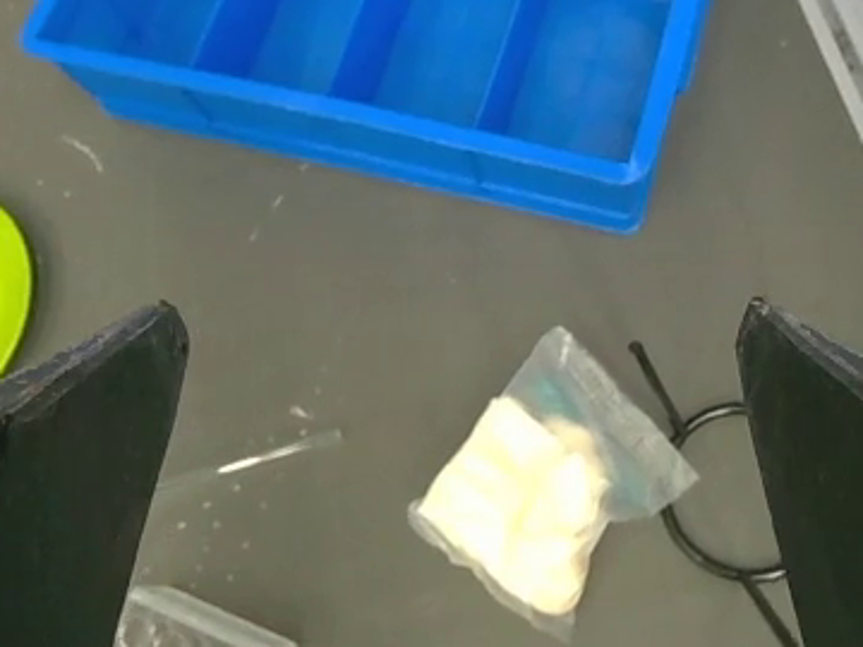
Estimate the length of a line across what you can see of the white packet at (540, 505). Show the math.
True size ≈ 10.6 cm
Endpoints: (481, 579), (627, 398)
Size in pixels = sqrt((627 - 481)^2 + (579 - 398)^2) = 233 px
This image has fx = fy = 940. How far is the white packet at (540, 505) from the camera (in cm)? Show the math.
Depth = focal length * true size / size in pixels = 940 * 10.6 / 233 = 42.8 cm
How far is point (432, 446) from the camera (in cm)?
47.5
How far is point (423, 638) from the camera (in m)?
0.442
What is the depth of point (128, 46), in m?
0.577
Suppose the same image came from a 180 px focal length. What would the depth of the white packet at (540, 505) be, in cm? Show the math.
Depth = focal length * true size / size in pixels = 180 * 10.6 / 233 = 8.2 cm
